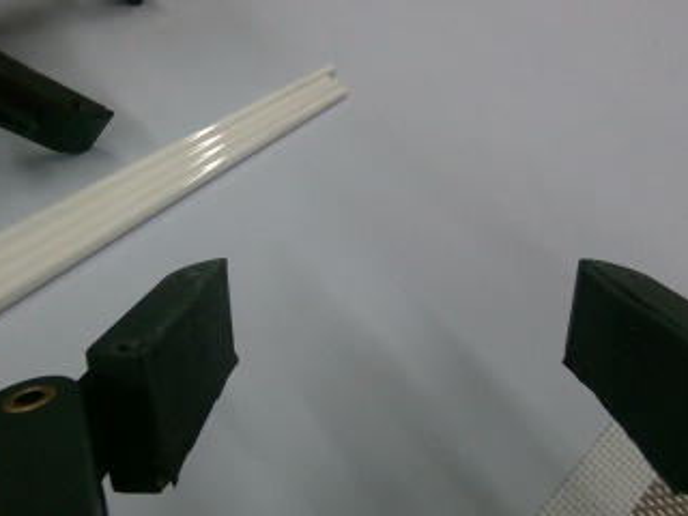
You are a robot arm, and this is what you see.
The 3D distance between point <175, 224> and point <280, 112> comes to 60 millimeters.
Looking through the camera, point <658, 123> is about 179 millimeters away.
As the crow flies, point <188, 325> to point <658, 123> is 193 millimeters.
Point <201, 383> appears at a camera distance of 81 millimeters.
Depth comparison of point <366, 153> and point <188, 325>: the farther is point <366, 153>.
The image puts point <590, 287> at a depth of 84 millimeters.
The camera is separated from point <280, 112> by 180 millimeters.
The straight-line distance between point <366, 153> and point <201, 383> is 114 millimeters.
